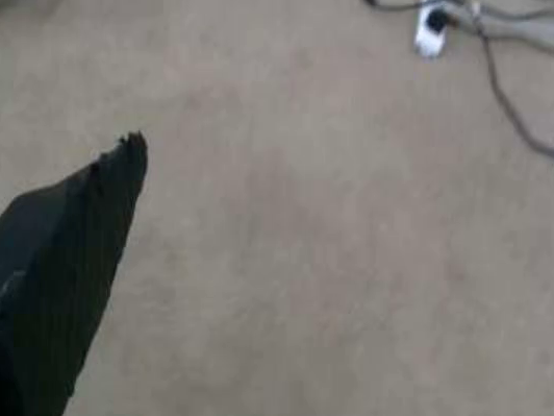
Comparing the point at [474, 273] and the point at [155, 1], the more distant object is the point at [155, 1].
Comparing the point at [462, 87] with the point at [282, 367], the object at greater depth is the point at [462, 87].
Along the camera's viewing axis, the point at [413, 19] is 105.2 centimeters out.
Measured in 3D, the distance from the point at [462, 87] to the point at [282, 367] is 55.6 centimeters.
Between the point at [474, 105] and the point at [315, 241], the more distant from the lens is the point at [474, 105].
A string stretched from the point at [315, 241] to the point at [474, 105] would measure 38.8 centimeters.
